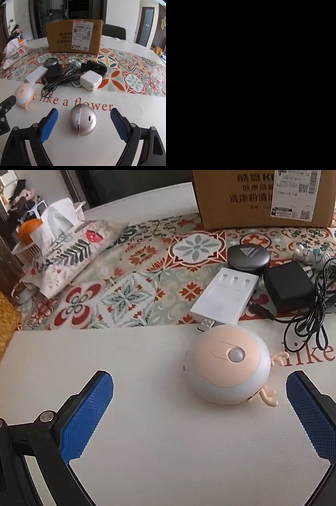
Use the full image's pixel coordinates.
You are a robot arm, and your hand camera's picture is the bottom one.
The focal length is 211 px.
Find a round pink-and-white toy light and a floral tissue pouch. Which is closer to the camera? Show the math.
Round pink-and-white toy light: at (229, 371), depth ≈ 15.2 cm
Floral tissue pouch: at (72, 251), depth ≈ 32.2 cm
Depths: 15.2 < 32.2
Answer: round pink-and-white toy light
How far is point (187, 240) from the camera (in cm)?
34.1
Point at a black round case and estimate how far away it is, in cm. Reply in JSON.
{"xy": [248, 256], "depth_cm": 24.2}
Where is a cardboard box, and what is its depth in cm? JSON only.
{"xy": [265, 183], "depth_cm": 26.4}
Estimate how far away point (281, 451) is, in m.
0.13
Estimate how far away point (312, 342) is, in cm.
18.5
